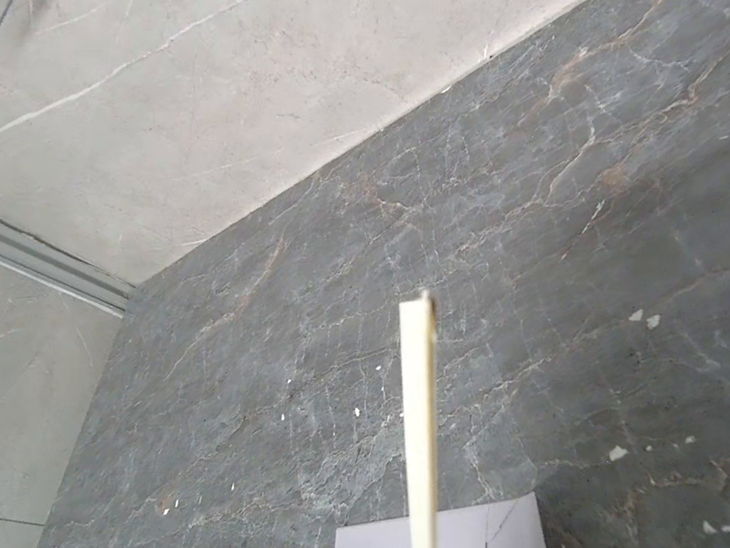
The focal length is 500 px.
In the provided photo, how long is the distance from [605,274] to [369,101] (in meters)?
0.280

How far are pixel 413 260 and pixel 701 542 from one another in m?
0.209

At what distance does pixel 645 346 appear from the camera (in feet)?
0.610

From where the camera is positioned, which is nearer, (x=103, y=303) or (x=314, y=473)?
(x=314, y=473)

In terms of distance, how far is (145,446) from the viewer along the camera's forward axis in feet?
1.555

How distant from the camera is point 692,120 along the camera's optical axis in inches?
8.53

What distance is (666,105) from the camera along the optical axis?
230 millimetres

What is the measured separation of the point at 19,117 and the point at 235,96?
0.223m

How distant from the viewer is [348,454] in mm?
282

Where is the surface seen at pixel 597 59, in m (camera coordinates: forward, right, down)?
(0.279, 0.133, -0.113)

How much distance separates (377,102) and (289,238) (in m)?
0.130

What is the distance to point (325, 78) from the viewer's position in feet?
1.416

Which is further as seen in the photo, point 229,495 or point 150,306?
point 150,306

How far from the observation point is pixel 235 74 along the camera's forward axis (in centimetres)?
44.7

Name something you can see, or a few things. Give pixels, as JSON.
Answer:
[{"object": "letter", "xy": [419, 430]}]

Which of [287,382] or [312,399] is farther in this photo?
[287,382]

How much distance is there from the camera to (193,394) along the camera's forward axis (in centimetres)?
45.2

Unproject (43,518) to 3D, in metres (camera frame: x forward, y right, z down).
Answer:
(0.646, -0.380, 0.279)
